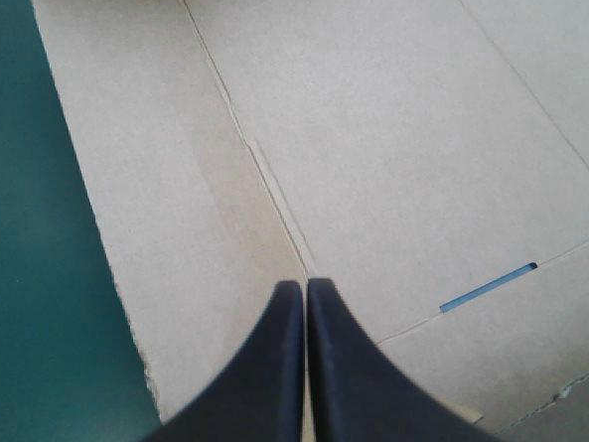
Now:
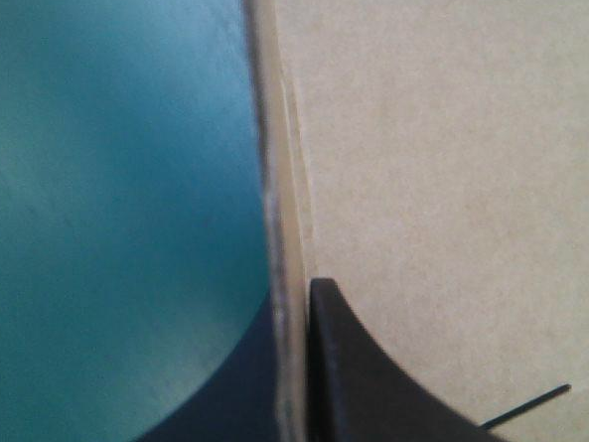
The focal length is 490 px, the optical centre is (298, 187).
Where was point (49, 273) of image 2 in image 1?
[3, 30]
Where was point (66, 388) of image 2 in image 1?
out of view
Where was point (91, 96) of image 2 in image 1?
out of view
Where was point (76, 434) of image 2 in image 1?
out of view
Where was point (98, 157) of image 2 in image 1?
out of view
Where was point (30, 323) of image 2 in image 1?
out of view
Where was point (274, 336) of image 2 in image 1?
on the gripper
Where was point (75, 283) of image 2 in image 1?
[18, 41]
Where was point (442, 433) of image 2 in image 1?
on the gripper
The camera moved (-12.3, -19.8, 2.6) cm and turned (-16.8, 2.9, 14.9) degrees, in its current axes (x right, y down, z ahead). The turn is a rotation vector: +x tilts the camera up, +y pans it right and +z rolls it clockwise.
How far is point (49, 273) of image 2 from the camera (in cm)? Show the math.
Match in image 1: (3, 30)
Lens distortion: small
Without the rotation = (3, 30) rotated by (16.8, -2.9, -14.9) degrees = (-130, -53)
Parallax in y = -53 - 273 = -326 px
Pixels from centre = -53 - 187 = -240 px
Depth = (focal length × move down - pixels from centre × move ahead) / parallax = (490 × (-19.8) - (-240) × 2.6) / (-326) = (-9702 - (-624)) / (-326) = -9078 / (-326) = 27.8 cm
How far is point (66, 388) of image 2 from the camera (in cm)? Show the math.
Match in image 1: out of view, so can't triangulate
Depth by eye ≈ 27.9 cm
